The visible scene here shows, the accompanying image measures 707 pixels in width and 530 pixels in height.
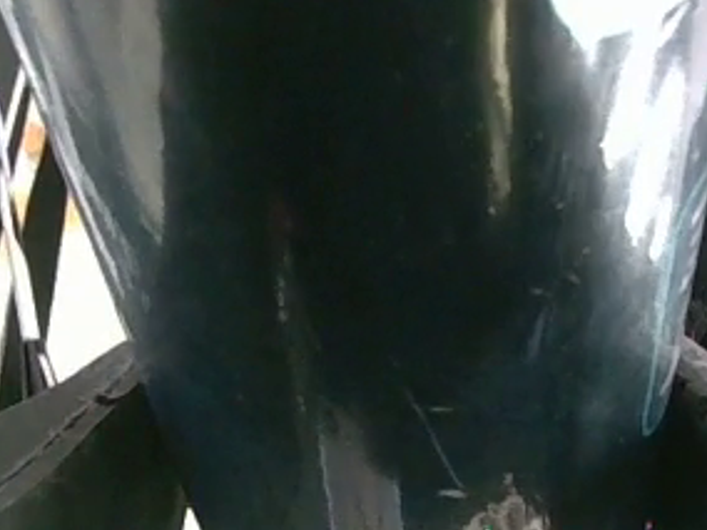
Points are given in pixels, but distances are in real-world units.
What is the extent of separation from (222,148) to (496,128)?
2.0 cm

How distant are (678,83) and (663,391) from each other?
0.134ft

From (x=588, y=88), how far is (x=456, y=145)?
0.011m

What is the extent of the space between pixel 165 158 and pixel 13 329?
39.7 centimetres

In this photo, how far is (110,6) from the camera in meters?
0.068

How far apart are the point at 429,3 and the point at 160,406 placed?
0.186 feet

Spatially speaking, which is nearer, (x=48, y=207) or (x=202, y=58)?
(x=202, y=58)

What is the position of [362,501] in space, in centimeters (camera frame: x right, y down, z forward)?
(0.1, 2.2, 9.3)

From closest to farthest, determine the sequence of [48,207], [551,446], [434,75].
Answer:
[434,75]
[551,446]
[48,207]

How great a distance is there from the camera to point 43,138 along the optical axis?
20.07 inches

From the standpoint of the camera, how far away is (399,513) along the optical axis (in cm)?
9.3

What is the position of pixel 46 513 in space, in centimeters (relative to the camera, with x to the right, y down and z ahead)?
(-2.4, 1.9, 7.8)

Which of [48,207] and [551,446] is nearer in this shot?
[551,446]

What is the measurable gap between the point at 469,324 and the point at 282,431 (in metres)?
0.021

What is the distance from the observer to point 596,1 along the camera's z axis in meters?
0.066

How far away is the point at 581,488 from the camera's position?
3.84 inches

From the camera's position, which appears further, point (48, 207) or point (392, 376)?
point (48, 207)

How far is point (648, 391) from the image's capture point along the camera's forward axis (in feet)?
0.324

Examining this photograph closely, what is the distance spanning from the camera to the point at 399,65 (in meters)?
0.066

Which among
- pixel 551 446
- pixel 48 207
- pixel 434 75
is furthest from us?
pixel 48 207

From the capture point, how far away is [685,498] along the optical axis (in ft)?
0.261

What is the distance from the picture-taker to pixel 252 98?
0.226 feet

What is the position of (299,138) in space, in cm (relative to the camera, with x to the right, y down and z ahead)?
(-0.4, -0.9, 7.0)
